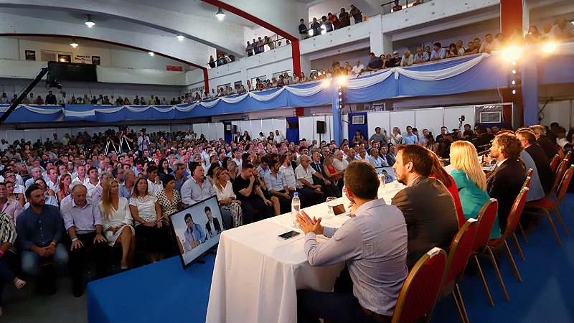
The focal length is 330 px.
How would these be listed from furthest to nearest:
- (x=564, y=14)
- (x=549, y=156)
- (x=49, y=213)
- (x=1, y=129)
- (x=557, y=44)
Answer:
(x=1, y=129), (x=564, y=14), (x=557, y=44), (x=549, y=156), (x=49, y=213)

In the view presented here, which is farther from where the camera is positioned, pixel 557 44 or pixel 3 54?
pixel 3 54

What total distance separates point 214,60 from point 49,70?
1004 cm

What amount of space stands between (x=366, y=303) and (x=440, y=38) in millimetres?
14292

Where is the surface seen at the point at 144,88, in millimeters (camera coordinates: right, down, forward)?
(-10156, -5193, 23203)

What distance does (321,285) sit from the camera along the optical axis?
78.9 inches

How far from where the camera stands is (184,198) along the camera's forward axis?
434cm

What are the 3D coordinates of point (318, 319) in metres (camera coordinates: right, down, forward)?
(0.20, 0.99, 2.04)

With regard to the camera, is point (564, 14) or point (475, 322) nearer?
point (475, 322)

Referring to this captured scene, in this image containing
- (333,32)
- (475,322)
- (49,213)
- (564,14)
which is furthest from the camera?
(333,32)

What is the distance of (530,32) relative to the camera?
8469 mm

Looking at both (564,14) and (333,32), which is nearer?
(564,14)

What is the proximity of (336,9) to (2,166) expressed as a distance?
590 inches

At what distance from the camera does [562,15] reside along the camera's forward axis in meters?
10.4

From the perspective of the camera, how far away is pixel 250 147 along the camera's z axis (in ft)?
35.8

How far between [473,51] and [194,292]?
9.77 meters

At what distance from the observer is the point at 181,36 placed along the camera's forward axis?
57.3 feet

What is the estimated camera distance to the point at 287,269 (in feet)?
5.98

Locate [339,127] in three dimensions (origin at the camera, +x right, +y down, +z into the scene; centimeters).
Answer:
(203, -133, 1271)

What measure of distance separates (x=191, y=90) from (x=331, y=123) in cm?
1410

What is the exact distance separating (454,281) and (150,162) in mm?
5978

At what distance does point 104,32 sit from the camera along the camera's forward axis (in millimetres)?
18266

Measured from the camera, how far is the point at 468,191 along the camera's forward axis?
9.82 ft
